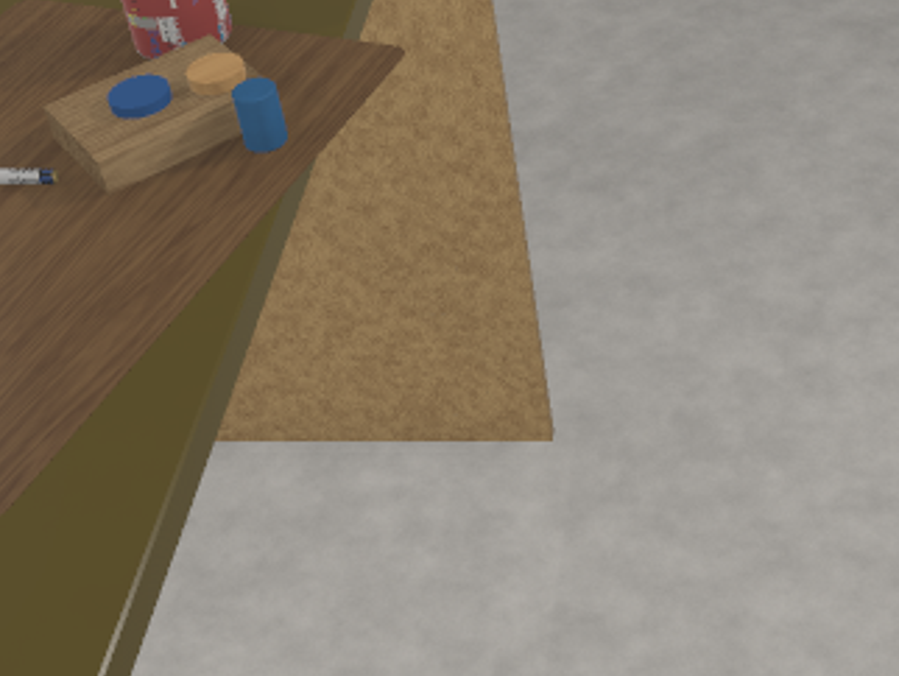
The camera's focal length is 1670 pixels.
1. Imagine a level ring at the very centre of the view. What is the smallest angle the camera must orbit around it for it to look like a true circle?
roughly 50°
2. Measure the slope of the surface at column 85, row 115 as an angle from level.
roughly 0°
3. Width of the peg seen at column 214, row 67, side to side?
roughly 4.0 centimetres
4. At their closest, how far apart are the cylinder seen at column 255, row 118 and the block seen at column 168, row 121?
roughly 0.6 centimetres
